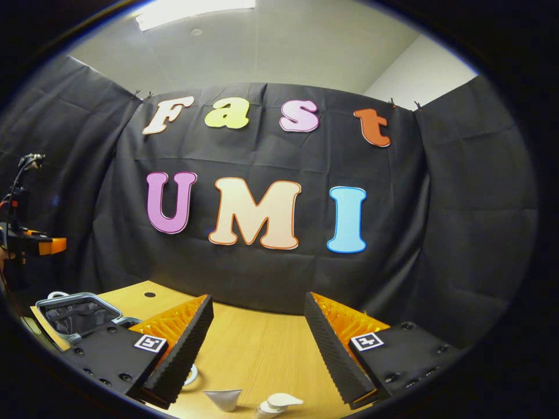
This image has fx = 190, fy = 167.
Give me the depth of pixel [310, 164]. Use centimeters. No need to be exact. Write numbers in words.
eighty-one centimetres

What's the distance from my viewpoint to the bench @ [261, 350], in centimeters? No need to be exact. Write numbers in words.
forty-five centimetres

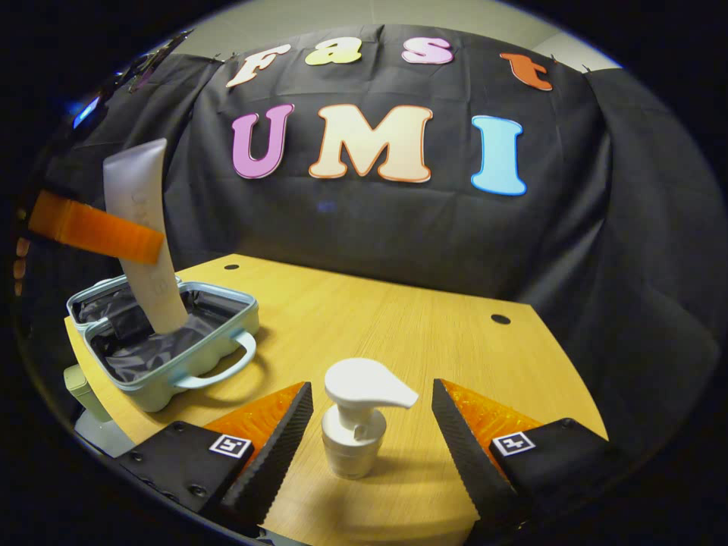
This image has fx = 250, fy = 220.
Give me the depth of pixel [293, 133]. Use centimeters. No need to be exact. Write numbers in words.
sixty-nine centimetres

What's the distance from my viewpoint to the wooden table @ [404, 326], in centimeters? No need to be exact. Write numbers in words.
fifty-four centimetres

